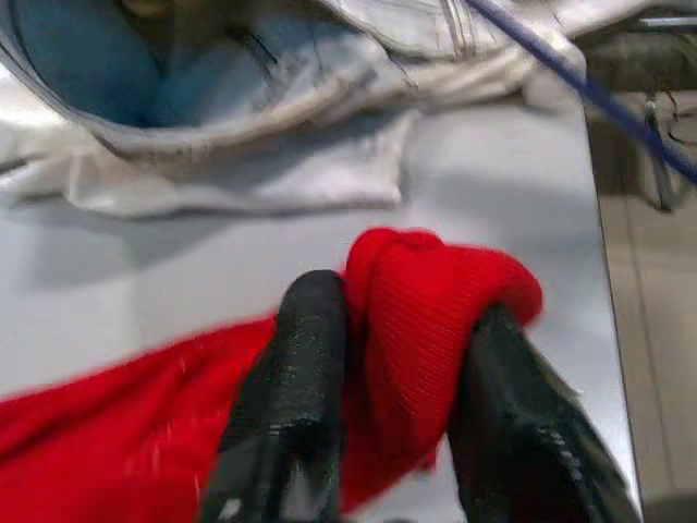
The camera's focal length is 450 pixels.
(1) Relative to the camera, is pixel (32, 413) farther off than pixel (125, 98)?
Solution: no
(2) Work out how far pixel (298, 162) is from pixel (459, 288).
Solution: 7.7 inches
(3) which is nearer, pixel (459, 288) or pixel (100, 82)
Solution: pixel (459, 288)
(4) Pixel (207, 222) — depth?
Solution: 10.0 inches
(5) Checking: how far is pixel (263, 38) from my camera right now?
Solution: 8.9 inches
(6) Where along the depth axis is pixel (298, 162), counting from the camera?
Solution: 9.8 inches
